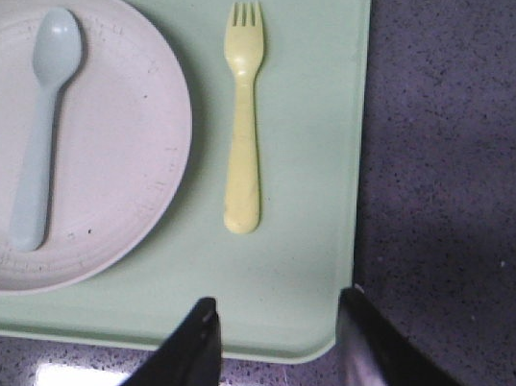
> Measured only along the gripper's pointing direction, how far away from the fingertips is the yellow fork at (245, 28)? Answer in a sentence.
The forward offset of the yellow fork from the gripper's fingertips along the approach axis is 0.236 metres.
> move needed by the fingertips to reach the plate at (123, 129), gripper frame
Answer in a sentence.
The hand-frame displacement from the fingertips to the plate at (123, 129) is 0.104 metres to the left, 0.005 metres up and 0.208 metres forward.
> The yellow fork - right of the hand or not?
no
> I'm the arm. In my wrist camera, how far is the yellow fork above or below where I'm pointing? Answer in a sentence.
In the end effector frame, the vertical misalignment between the approach axis and the yellow fork is 0.067 metres up.
> How far is the tray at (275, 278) from the end effector fingertips? Tell me briefly.
Straight-line range from the fingertips to the tray: 0.174 metres.
